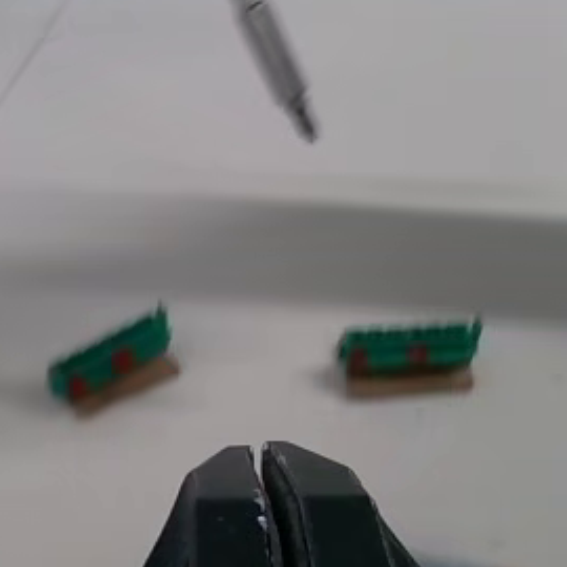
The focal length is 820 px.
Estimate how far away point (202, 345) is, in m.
0.309
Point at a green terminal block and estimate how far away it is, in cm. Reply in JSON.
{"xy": [97, 366], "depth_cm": 28.4}
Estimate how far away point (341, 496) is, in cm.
7.5
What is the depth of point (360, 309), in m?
0.315
